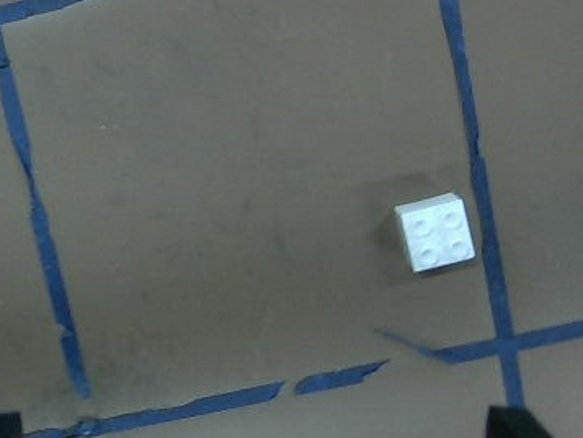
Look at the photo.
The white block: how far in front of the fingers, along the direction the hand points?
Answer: 8.9 inches or so.
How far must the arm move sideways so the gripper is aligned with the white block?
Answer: 4.4 inches to the right, roughly.
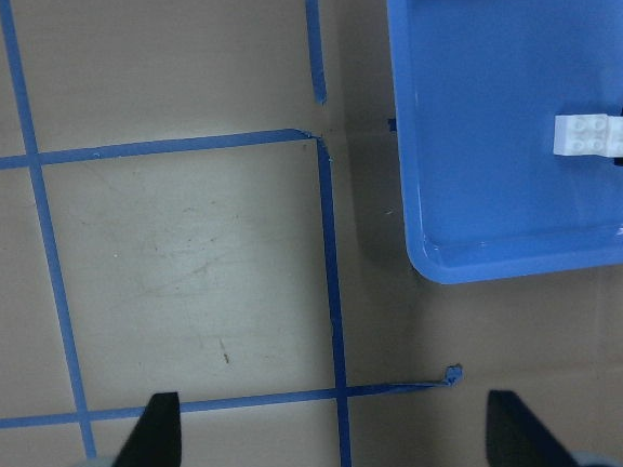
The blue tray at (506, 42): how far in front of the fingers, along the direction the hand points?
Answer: 10.4 inches or so.
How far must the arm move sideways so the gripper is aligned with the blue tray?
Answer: 6.1 inches to the right, roughly.
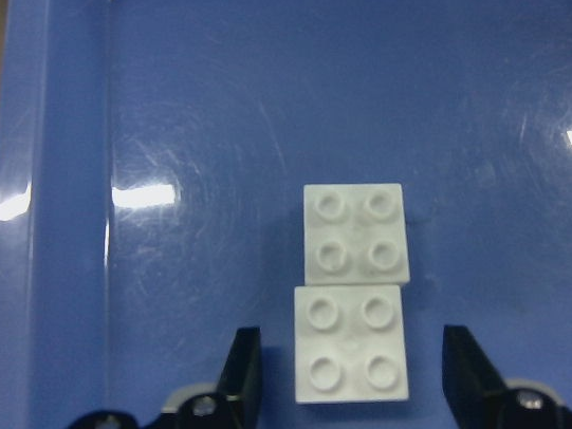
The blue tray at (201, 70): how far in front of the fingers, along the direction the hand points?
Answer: 1.9 inches or so.
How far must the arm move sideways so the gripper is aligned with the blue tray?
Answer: 2.3 inches to the left, roughly.
